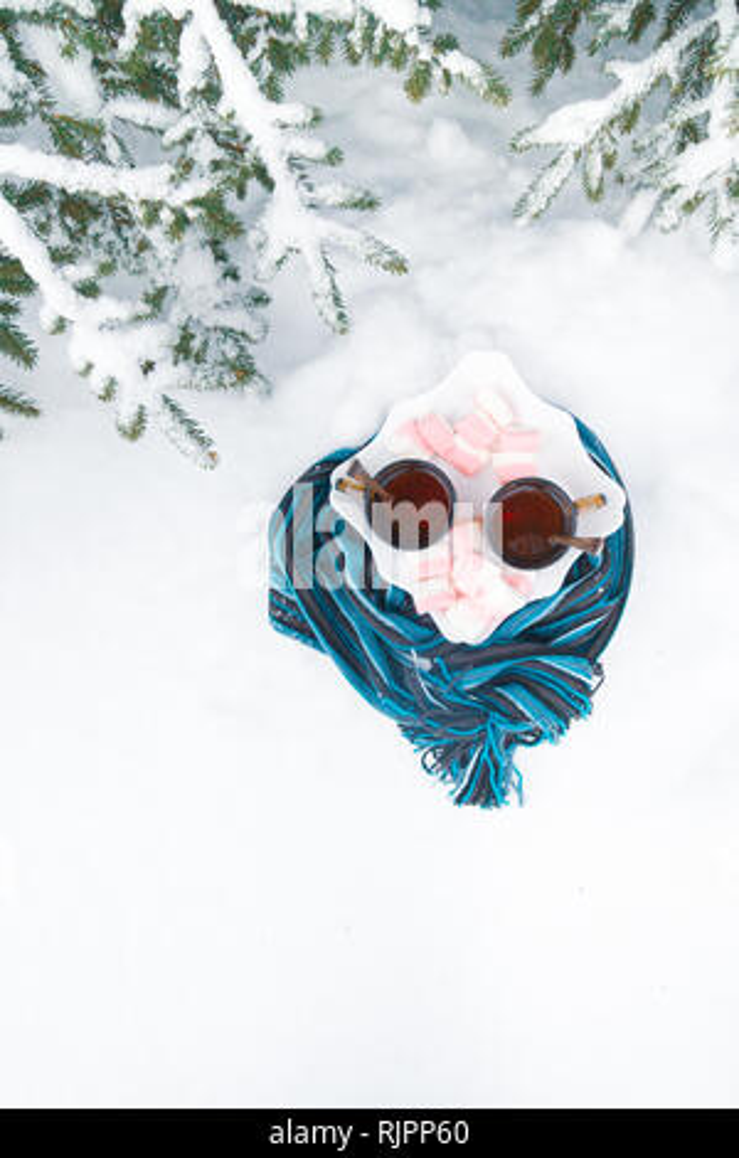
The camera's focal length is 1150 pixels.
Query: Can the hand, opened 70 cm, get around the blue striped scarf seen at (432, 668)? Write 1 for yes and 0 for no.
Result: 1
Query: Kindly provide the distance between the white plate seen at (486, 481) and the glass cup of tea seen at (535, 523). Use a full sentence.
Result: The straight-line distance between the white plate seen at (486, 481) and the glass cup of tea seen at (535, 523) is 7 cm.
Query: Grasp planning: width of the glass cup of tea seen at (535, 523)? Use a full sentence.
Result: Width-wise, the glass cup of tea seen at (535, 523) comes in at 8 cm.
